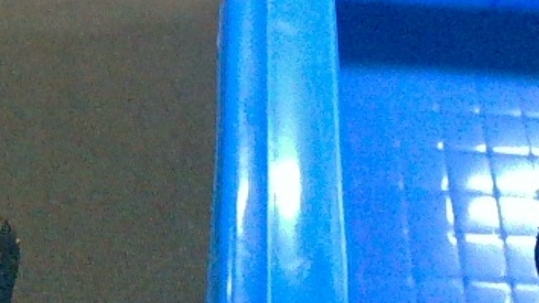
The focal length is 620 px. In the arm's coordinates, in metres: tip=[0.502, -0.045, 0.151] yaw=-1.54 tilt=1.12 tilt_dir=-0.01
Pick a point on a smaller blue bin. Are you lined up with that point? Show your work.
Smaller blue bin: pixel (462, 38)
Where the gripper would land if lowered straight down: (281, 247)
Error right in the picture ≈ 0.129 m
Error up in the picture ≈ 0.173 m
Picture right, in the arm's axes = (cos(yaw), sin(yaw)) = (cos(-1.54), sin(-1.54)) = (0.031, -1.000)
Picture up, in the arm's axes = (-sin(yaw), cos(yaw)) = (1.000, 0.031)
Move = error right × picture right + error up × picture up = 0.129 × (0.031, -1.000) + 0.173 × (1.000, 0.031) = (0.177, -0.124) m
Goal = tip + move = (0.502, -0.045) + (0.177, -0.124) = (0.679, -0.169) m
Length of the move = √(0.177² + (-0.124)²) = 0.216 m
Lined up (within 0.02 m)? 0.216 ≥ 0.02, so no
